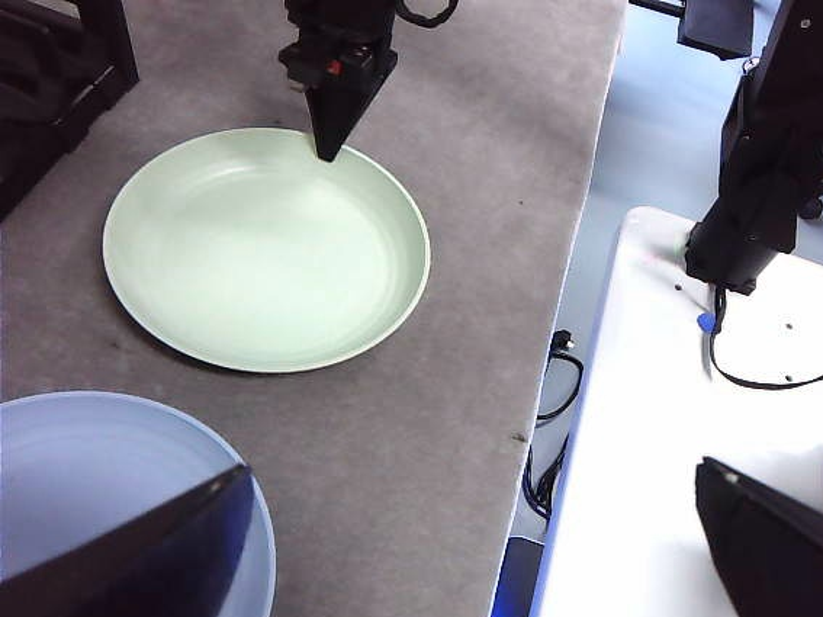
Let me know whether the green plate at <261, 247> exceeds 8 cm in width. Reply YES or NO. YES
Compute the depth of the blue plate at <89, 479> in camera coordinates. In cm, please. 34.6 cm
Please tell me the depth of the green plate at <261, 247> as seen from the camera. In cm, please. 45.1 cm
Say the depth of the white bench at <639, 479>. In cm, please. 42.7 cm
